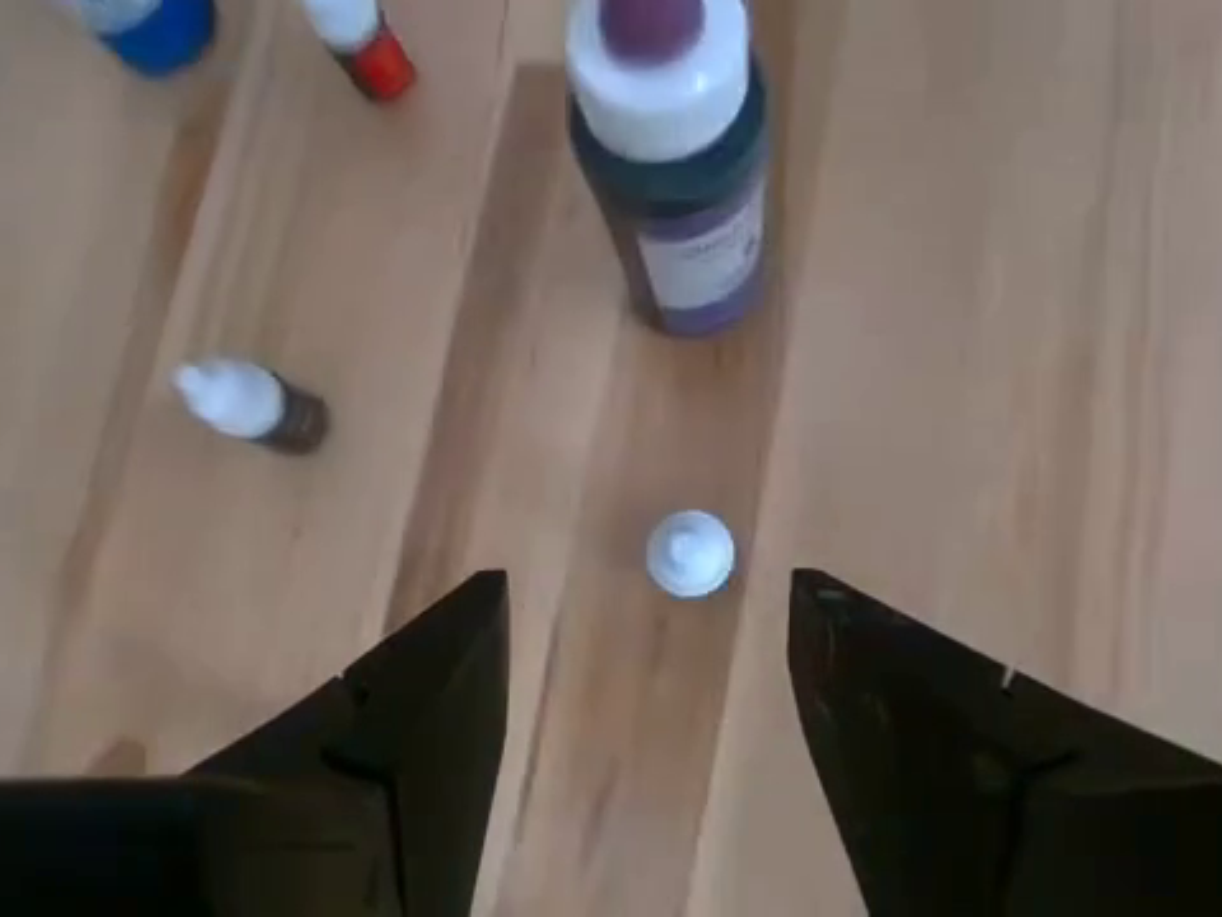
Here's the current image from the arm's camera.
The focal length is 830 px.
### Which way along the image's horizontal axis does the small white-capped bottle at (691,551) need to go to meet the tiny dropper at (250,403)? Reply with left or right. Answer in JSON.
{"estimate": "left"}

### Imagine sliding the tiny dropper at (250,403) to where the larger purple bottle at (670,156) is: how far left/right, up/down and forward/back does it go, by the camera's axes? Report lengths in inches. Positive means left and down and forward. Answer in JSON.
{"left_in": -3.6, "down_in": -1.3, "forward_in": -2.5}

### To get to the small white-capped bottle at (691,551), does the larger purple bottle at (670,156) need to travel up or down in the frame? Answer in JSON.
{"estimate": "down"}

